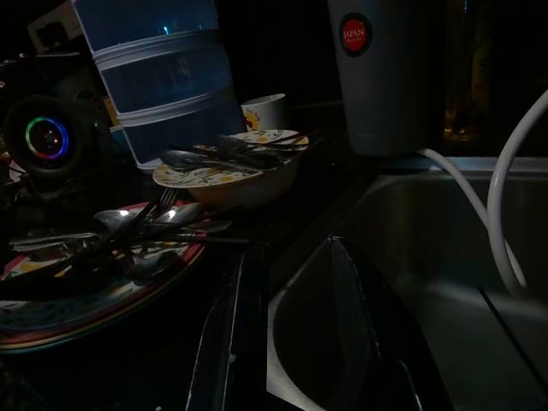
The z-distance from the camera to the spot at pixel (265, 110) is twenty-four inches.
The spot at pixel (68, 80) and the spot at pixel (272, 242) differ in depth, and the closer of them is the spot at pixel (272, 242).
In this image, the depth of the spot at pixel (156, 212) is roughly fifteen inches.
The spot at pixel (136, 290) has a depth from the camera of ten inches.
The scene depth at the spot at pixel (173, 44) is twenty-two inches.
The distance separating the spot at pixel (272, 242) and the spot at pixel (265, 110) is roughly fourteen inches.
